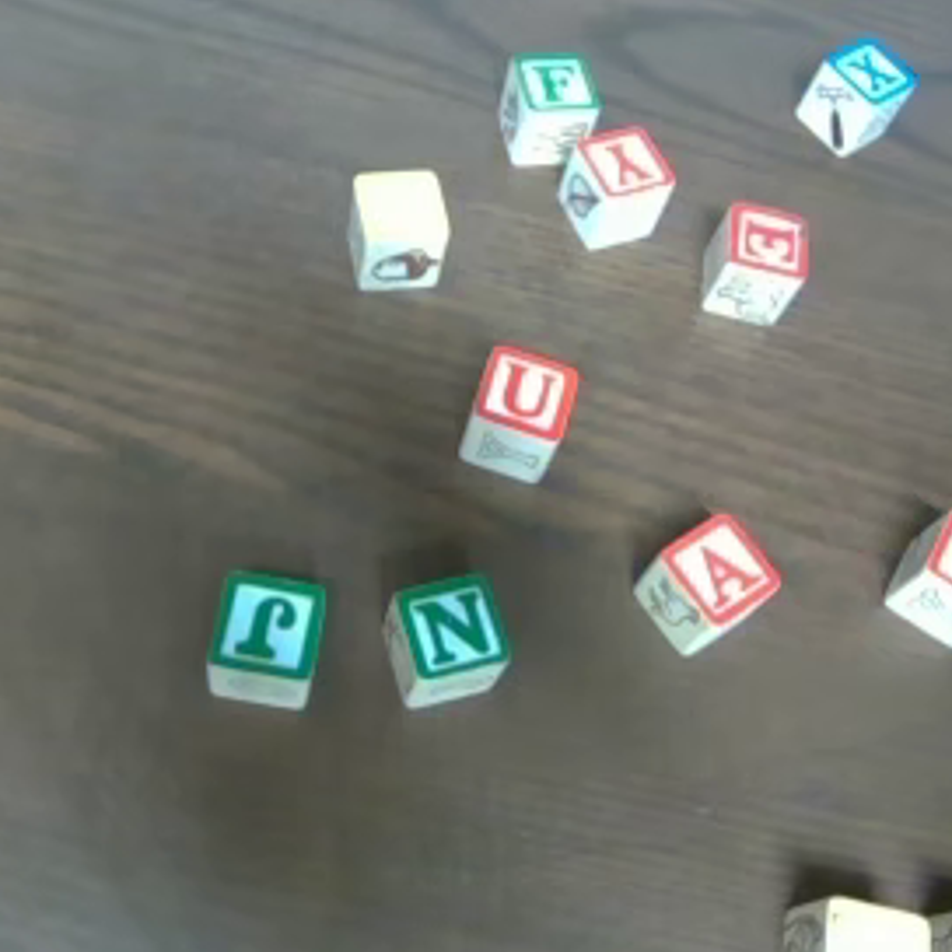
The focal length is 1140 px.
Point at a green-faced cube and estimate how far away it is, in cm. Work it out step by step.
Position in the image: (264, 645)
Opposite edges: (254, 703), (279, 579)
Size in the image = √((279 - 254)² + (703 - 579)²) = 126 px
Physical size ≈ 3.8 cm
Depth = focal length × physical size / size in the image = 1140 × 3.8 / 126 = 34.4 cm
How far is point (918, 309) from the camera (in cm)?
45.5
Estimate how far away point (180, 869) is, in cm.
32.7
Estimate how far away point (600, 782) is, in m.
0.354
